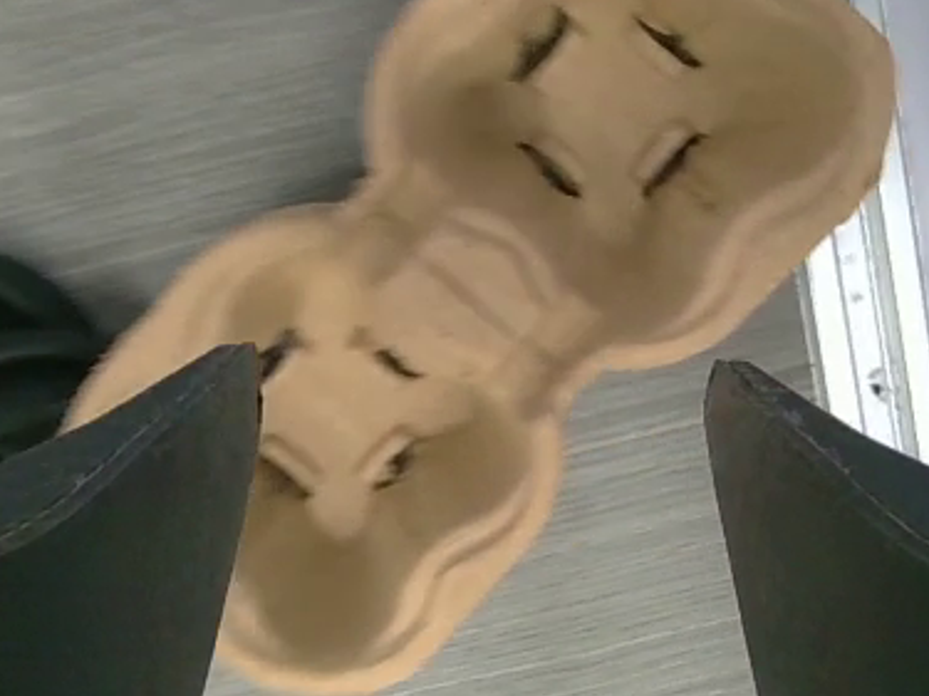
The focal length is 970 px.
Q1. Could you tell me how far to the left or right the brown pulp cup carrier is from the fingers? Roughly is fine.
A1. 4 cm to the right to line up with the brown pulp cup carrier.

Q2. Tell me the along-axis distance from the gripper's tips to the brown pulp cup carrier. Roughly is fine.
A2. Roughly 11 cm ahead of the tips.

